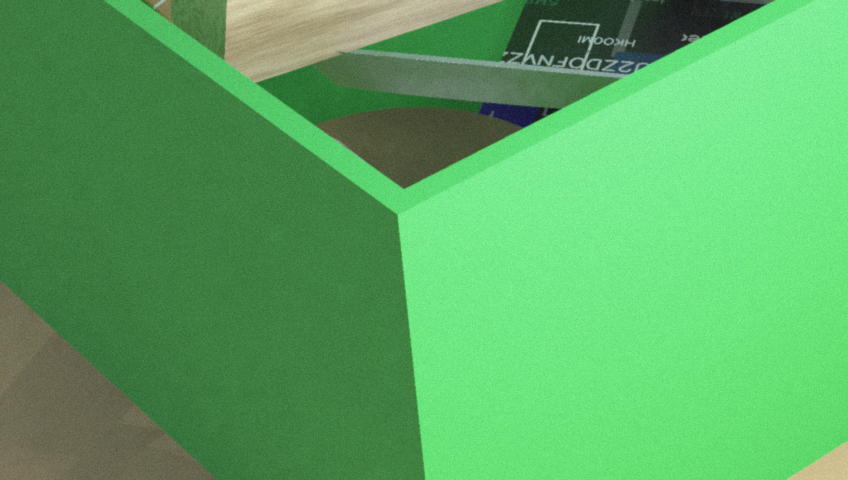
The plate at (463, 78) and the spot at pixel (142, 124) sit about 17 centimetres from each other.
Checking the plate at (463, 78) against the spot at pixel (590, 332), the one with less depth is the spot at pixel (590, 332).
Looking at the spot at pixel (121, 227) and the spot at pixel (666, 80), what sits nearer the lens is the spot at pixel (666, 80).
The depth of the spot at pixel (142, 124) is 94 centimetres.
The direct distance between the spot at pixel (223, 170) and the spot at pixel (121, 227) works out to 12 centimetres.
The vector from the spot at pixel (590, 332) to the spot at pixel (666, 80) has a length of 10 centimetres.
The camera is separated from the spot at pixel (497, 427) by 88 centimetres.
